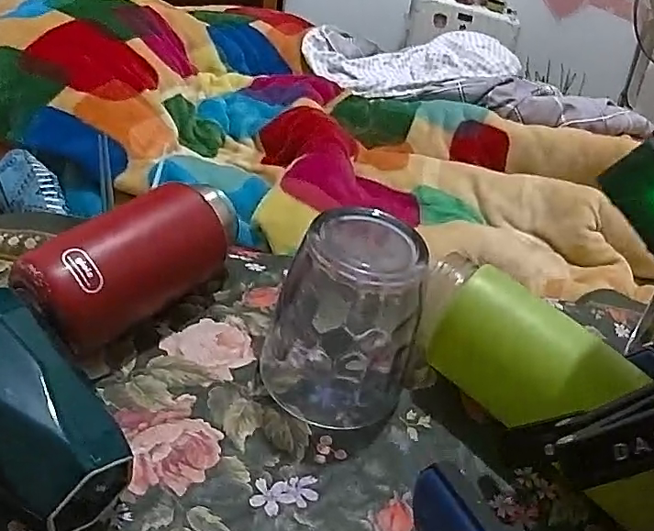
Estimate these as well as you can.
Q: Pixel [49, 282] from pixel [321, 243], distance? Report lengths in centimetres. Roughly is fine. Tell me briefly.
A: About 12 centimetres, straight-line.
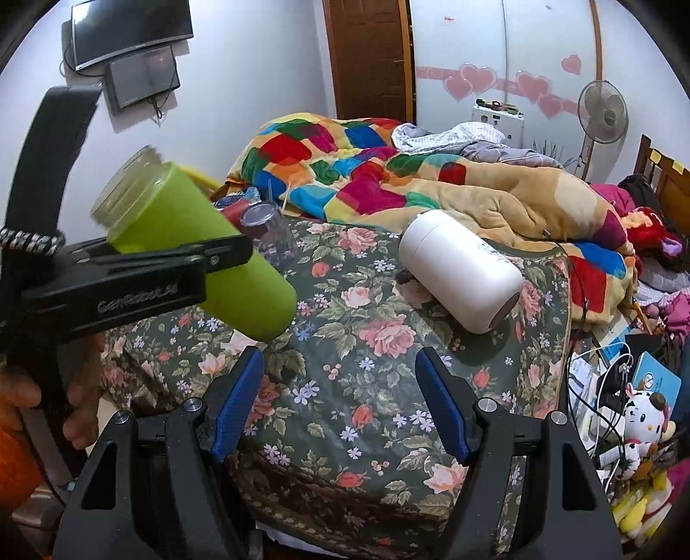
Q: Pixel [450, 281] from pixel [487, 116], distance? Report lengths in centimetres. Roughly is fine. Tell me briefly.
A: About 164 centimetres, straight-line.
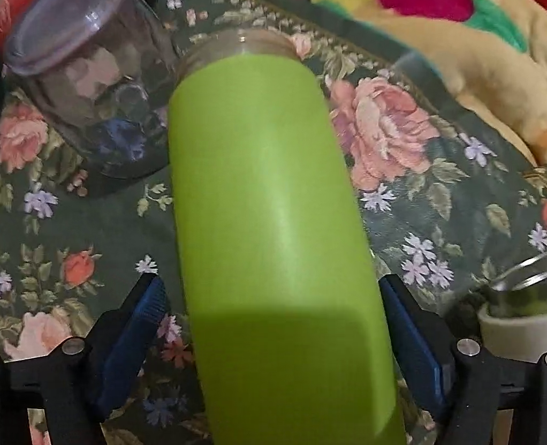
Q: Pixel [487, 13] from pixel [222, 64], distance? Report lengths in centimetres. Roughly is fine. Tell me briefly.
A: About 38 centimetres, straight-line.
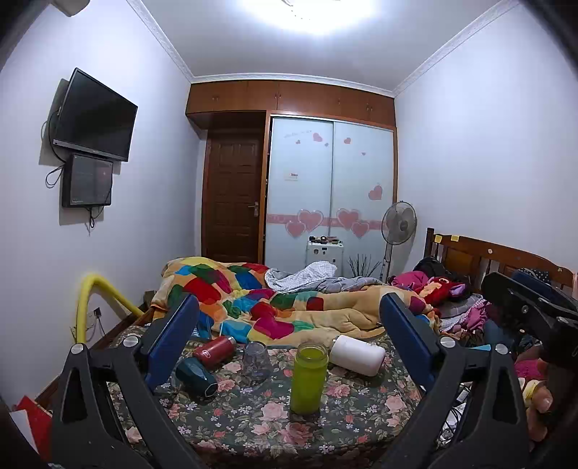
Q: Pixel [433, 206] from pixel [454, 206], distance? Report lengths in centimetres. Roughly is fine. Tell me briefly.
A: About 29 centimetres, straight-line.
